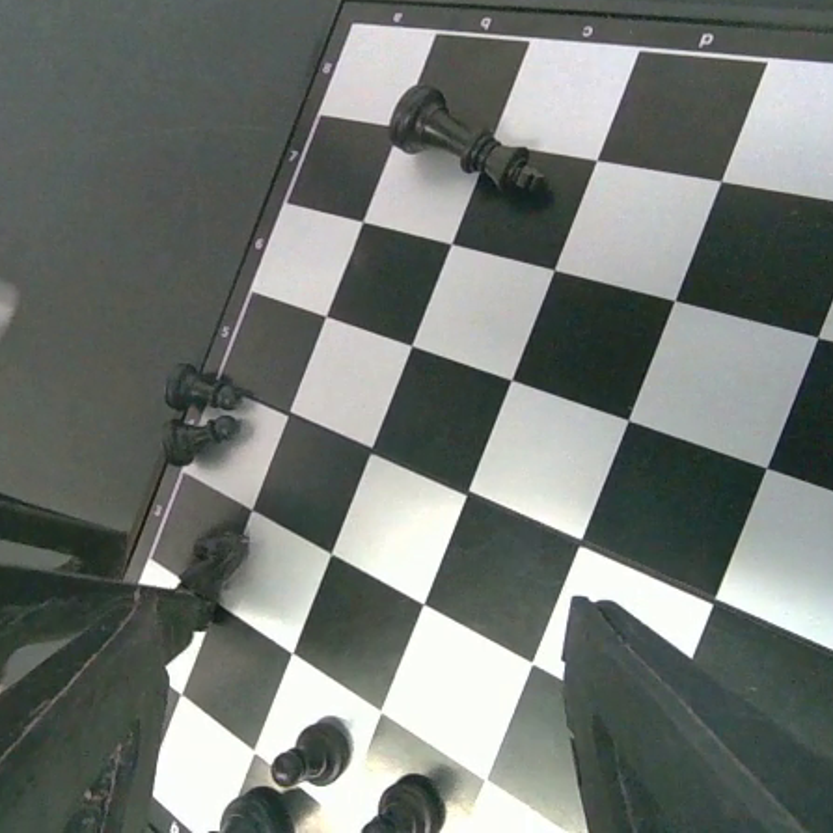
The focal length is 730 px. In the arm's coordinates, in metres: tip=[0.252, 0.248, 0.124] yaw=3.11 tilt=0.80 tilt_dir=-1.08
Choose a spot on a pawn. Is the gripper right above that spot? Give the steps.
Pawn: pixel (319, 757)
Where the gripper would land: (545, 598)
Error right in the picture ≈ -0.061 m
Error up in the picture ≈ -0.043 m
Picture right, in the arm's axes = (cos(yaw), sin(yaw)) = (cos(3.11), sin(3.11)) = (-1.000, 0.032)
Picture up, in the arm's axes = (-sin(yaw), cos(yaw)) = (-0.032, -1.000)
Move = error right · picture right + error up · picture up = -0.061 · (-1.000, 0.032) + (-0.043) · (-0.032, -1.000) = (0.062, 0.041) m
Goal = tip + move = (0.252, 0.248) + (0.062, 0.041) = (0.314, 0.289) m
Length of the move = √(0.062² + 0.041²) = 0.074 m
Lined up (within 0.02 m)? 0.074 ≥ 0.02, so no
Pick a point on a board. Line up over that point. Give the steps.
Board: pixel (655, 390)
Where the gripper would land: (545, 598)
Error right in the picture ≈ 0.029 m
Error up in the picture ≈ 0.049 m
Picture right, in the arm's axes = (cos(yaw), sin(yaw)) = (cos(3.11), sin(3.11)) = (-1.000, 0.032)
Picture up, in the arm's axes = (-sin(yaw), cos(yaw)) = (-0.032, -1.000)
Move = error right · picture right + error up · picture up = 0.029 · (-1.000, 0.032) + 0.049 · (-0.032, -1.000) = (-0.031, -0.048) m
Goal = tip + move = (0.252, 0.248) + (-0.031, -0.048) = (0.221, 0.200) m
Length of the move = √((-0.031)² + (-0.048)²) = 0.057 m
Already lined up (within 0.02 m)? 0.057 ≥ 0.02, so no
